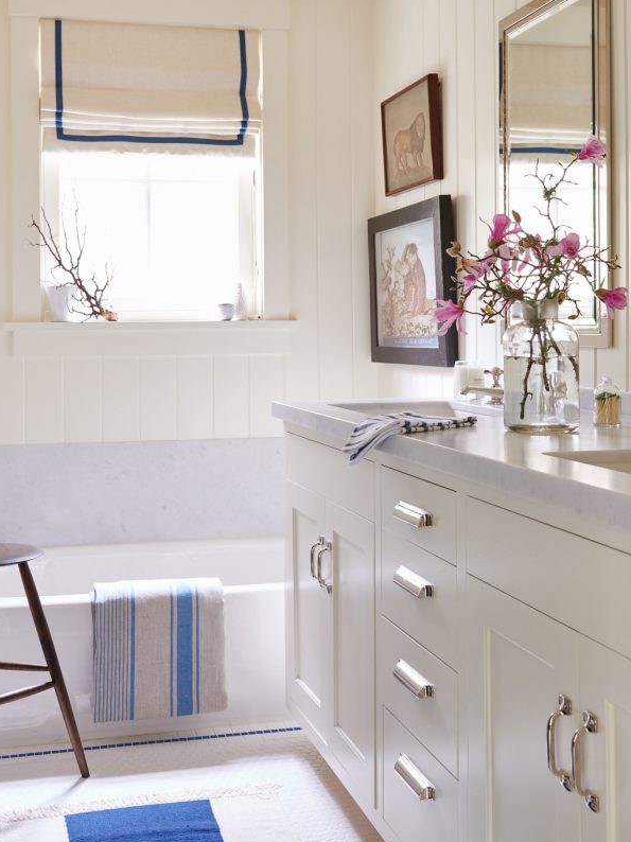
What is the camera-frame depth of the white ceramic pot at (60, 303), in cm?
327.9
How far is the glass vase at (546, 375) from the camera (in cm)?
183.9
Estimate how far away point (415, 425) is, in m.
1.803
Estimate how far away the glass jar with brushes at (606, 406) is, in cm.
192.0
